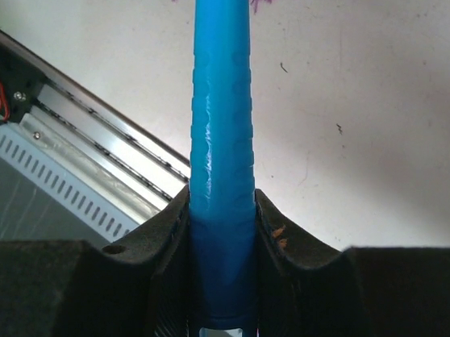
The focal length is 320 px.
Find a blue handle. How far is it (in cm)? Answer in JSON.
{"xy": [222, 205], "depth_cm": 10.4}
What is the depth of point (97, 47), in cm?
36.2
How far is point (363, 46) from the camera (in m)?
0.307
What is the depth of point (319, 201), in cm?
32.2
